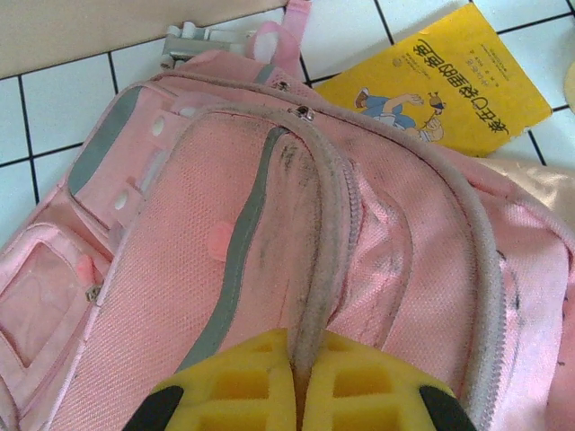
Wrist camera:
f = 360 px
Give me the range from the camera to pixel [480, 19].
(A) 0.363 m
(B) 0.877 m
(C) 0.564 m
A
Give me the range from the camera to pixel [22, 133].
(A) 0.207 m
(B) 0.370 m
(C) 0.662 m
B
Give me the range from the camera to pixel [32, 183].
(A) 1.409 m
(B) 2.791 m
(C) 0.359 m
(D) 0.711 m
C
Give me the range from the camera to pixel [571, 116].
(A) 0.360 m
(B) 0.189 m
A
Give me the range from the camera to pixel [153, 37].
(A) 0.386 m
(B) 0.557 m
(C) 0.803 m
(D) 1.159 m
A
